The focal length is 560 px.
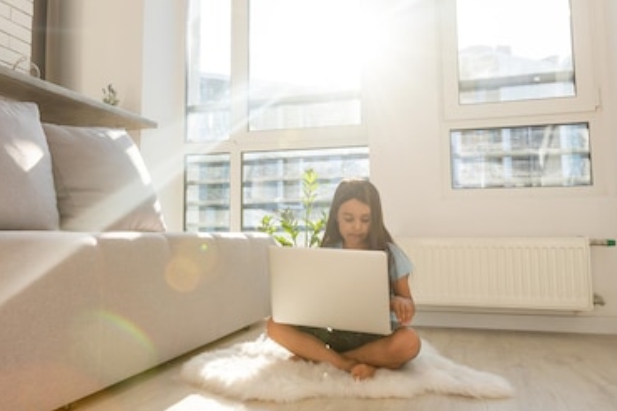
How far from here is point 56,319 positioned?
1292mm

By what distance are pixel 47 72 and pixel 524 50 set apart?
3.00 m

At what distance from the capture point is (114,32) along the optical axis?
365 centimetres

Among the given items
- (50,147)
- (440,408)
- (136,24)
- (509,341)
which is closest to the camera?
(440,408)

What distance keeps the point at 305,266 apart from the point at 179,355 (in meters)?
0.64

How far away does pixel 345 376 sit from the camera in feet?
5.87

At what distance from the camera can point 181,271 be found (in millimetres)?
1987

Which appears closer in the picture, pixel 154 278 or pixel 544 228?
pixel 154 278

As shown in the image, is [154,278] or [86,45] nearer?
[154,278]

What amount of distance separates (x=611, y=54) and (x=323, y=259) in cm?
221

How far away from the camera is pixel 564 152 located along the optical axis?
10.3 ft

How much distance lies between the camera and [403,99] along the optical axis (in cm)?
327

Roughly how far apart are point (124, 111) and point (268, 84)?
106 cm

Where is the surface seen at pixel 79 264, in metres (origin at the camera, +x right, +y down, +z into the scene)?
(-0.58, 0.15, 1.39)

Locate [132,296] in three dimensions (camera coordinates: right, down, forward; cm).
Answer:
(-53, 27, 165)

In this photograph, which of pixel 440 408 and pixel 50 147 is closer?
pixel 440 408

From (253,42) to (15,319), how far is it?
3120mm

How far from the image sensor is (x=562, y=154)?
124 inches

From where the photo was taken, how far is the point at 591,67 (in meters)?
3.13

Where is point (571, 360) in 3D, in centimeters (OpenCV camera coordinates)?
(101, 60, 233)

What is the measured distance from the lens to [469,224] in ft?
10.4

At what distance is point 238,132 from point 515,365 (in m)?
2.32

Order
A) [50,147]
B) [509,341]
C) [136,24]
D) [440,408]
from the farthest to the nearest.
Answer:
[136,24] → [509,341] → [50,147] → [440,408]
